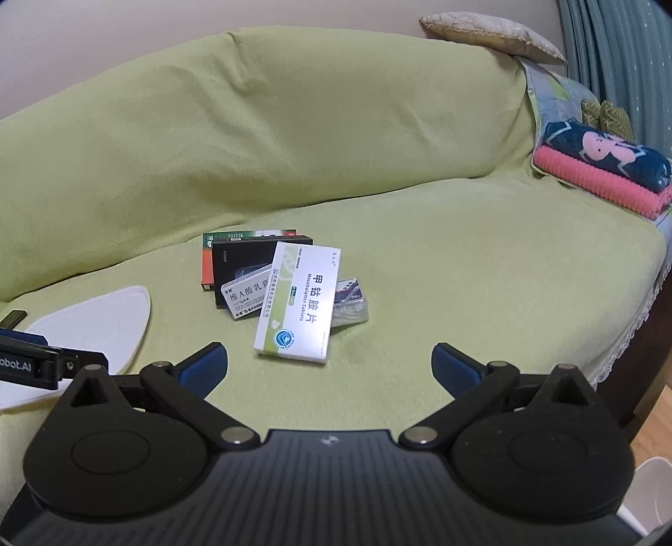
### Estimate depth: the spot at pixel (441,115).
72.7 cm

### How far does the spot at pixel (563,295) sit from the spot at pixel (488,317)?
13.3 cm

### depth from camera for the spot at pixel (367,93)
64.8 cm

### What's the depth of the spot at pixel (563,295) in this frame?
32.6 cm

